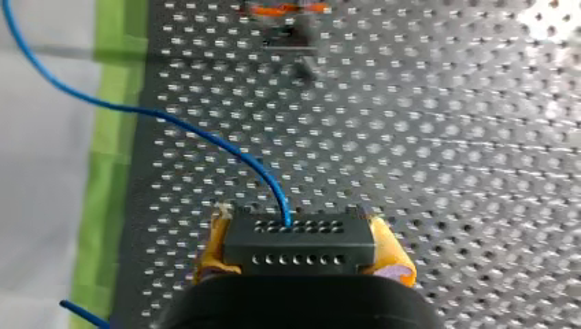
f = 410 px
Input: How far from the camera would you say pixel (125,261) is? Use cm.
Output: 38.6 cm.
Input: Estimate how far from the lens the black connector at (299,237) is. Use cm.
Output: 11.1 cm.
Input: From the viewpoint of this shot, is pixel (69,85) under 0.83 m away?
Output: Yes.
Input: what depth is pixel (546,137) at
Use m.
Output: 0.323 m.
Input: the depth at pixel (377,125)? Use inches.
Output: 13.4 in.
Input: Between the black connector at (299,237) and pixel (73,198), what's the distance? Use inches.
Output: 13.8 in.
